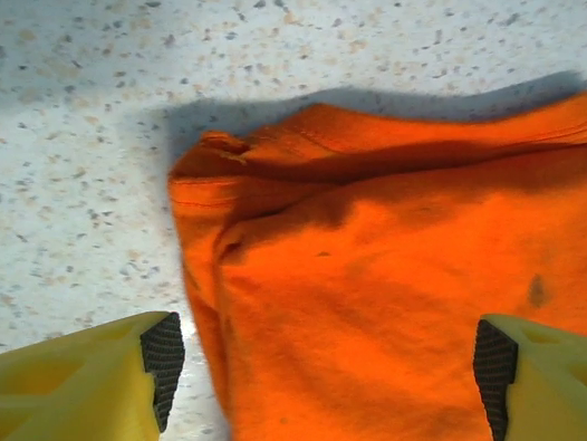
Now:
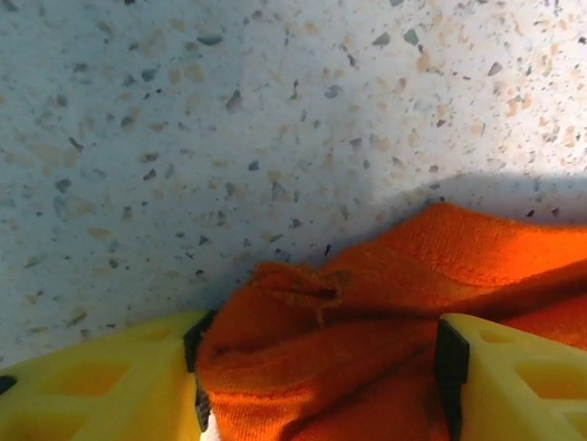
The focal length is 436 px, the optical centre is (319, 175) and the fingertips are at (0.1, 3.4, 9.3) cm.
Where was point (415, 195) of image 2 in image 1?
[292, 103]
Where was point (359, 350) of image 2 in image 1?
[267, 190]
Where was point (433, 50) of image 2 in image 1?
[294, 10]
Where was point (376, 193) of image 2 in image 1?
[264, 101]
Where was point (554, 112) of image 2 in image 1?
[383, 51]
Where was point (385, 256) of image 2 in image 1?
[279, 130]
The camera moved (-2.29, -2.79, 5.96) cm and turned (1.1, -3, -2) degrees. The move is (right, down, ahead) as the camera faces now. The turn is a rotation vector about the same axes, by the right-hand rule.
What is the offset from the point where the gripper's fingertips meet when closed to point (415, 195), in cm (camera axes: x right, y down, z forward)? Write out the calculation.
Same point in image 1: (292, 103)
Lens distortion: small
Without the rotation = (292, 103) rotated by (-1.1, 3, 2) degrees = (317, 111)
Shift in x = 317 - 415 = -98 px
Pixels from centre = 317 - 319 = -2 px
Depth = (focal length × move right - pixels from centre × move ahead) / shift = (436 × (-2.29) - (-2) × 5.96) / (-98) = (-998.44 - (-11.92)) / (-98) = -986.52 / (-98) = 10.1 cm
Right of the camera = (x - centre x) × depth / focal length = (415 - 319) × 10.1 / 436 = 2.2 cm
Down from the camera = (y - centre y) × depth / focal length = (195 - 175) × 10.1 / 436 = 0.5 cm
From the fingertips = (right, down, depth) - fingertips = (2.2, 0.5, 10.1) - (0.1, 3.4, 9.3) = (2.1, -2.9, 0.8) cm
If I closed now, would that point be between the fingertips? no
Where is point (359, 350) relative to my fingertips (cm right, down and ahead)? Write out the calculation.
Same point in image 1: (267, 190)
Lens distortion: small
Without the rotation = (267, 190) rotated by (-1.1, 3, 2) degrees = (289, 197)
Shift in y = 197 - 350 = -153 px
Pixels from centre = 197 - 175 = 22 px
Depth = (focal length × move down - pixels from centre × move ahead) / shift = (436 × (-2.79) - 22 × 5.96) / (-153) = (-1216.44 - 131.12) / (-153) = -1347.56 / (-153) = 8.8 cm
Right of the camera = (x - centre x) × depth / focal length = (359 - 319) × 8.8 / 436 = 0.8 cm
Down from the camera = (y - centre y) × depth / focal length = (350 - 175) × 8.8 / 436 = 3.5 cm
From the fingertips = (right, down, depth) - fingertips = (0.8, 3.5, 8.8) - (0.1, 3.4, 9.3) = (0.7, 0.1, -0.5) cm
If I closed now, would that point be between the fingertips? yes
